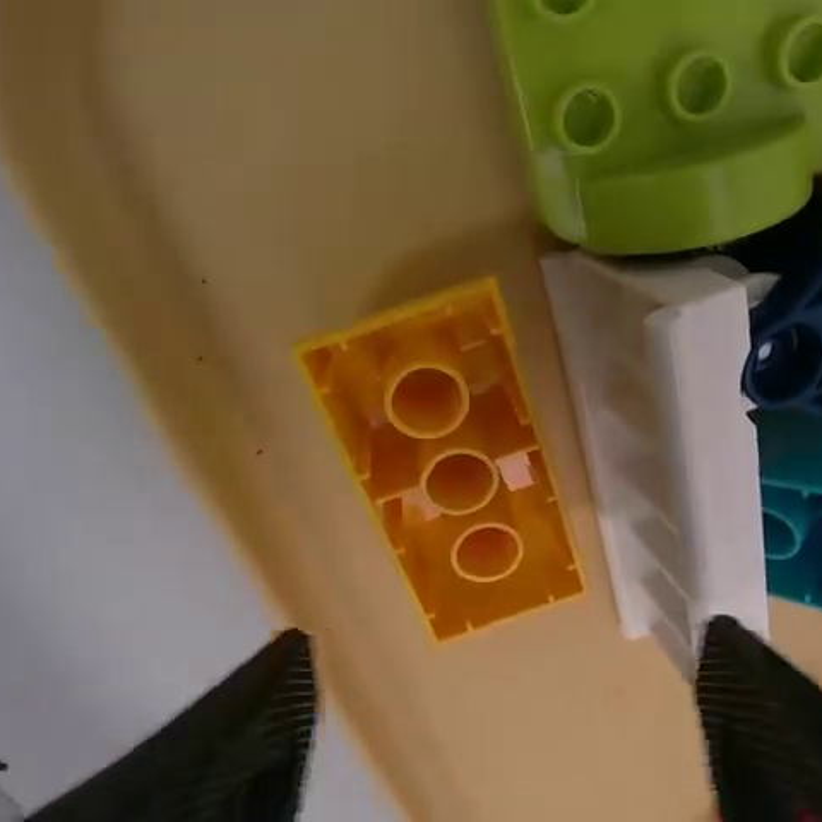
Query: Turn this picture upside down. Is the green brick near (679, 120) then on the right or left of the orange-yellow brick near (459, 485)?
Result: left
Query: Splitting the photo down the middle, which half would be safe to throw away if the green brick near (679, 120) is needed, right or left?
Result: left
